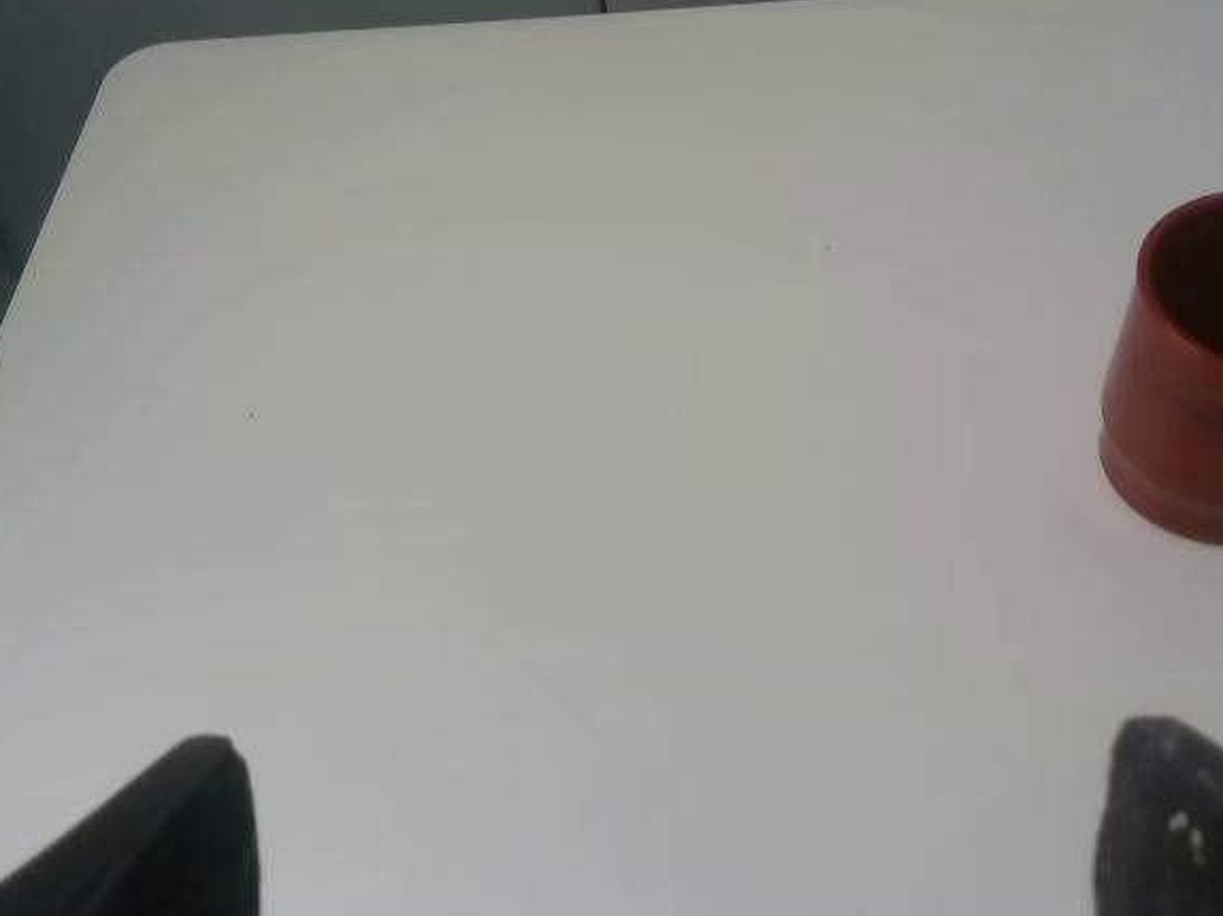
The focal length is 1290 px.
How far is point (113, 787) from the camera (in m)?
0.411
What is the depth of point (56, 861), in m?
0.089
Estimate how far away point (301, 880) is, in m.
0.384
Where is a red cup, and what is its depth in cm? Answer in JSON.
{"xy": [1213, 367], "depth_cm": 37.5}
